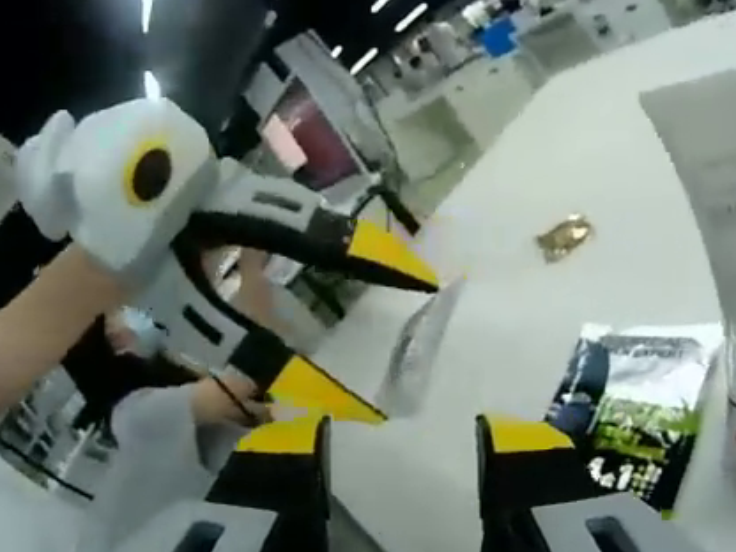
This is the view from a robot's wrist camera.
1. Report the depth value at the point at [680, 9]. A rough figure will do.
Estimated at 48in.
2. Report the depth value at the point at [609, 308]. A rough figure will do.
Estimated at 10in.
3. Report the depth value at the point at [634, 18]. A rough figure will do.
Estimated at 52in.
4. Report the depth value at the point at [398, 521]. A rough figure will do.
Estimated at 10in.
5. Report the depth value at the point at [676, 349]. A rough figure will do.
Estimated at 7in.
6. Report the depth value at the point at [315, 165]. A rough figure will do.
Estimated at 30in.
